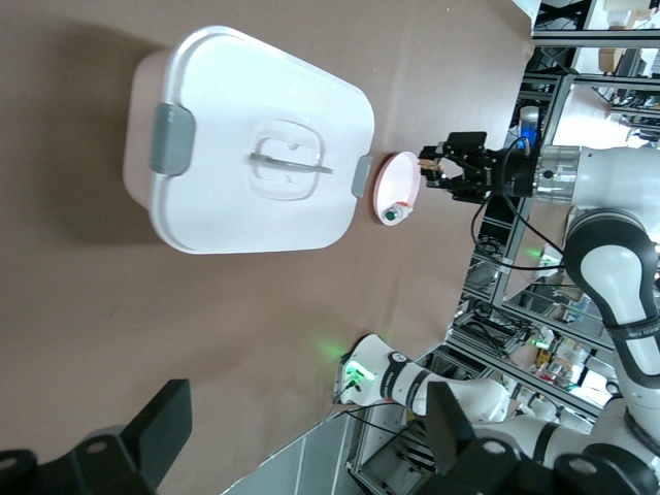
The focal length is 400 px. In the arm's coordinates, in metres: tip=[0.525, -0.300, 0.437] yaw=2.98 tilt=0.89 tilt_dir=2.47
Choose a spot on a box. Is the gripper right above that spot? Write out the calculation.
Box: at (248, 103)
Spot straight below the gripper: (22, 188)
Gap right in the picture ~ 0.195 m
Gap up in the picture ~ 0.077 m
Picture right, in the arm's axes = (cos(yaw), sin(yaw)) = (cos(2.98), sin(2.98)) = (-0.987, 0.161)
Picture up, in the arm's axes = (-sin(yaw), cos(yaw)) = (-0.161, -0.987)
Move = gap right * picture right + gap up * picture up = 0.195 * (-0.987, 0.161) + 0.077 * (-0.161, -0.987) = (-0.205, -0.045) m
Target = tip + move = (0.525, -0.300) + (-0.205, -0.045) = (0.320, -0.345) m
Distance to move = sqrt((-0.205)**2 + (-0.045)**2) = 0.210 m
Lined up (within 0.02 m)? 0.210 >= 0.02, so no
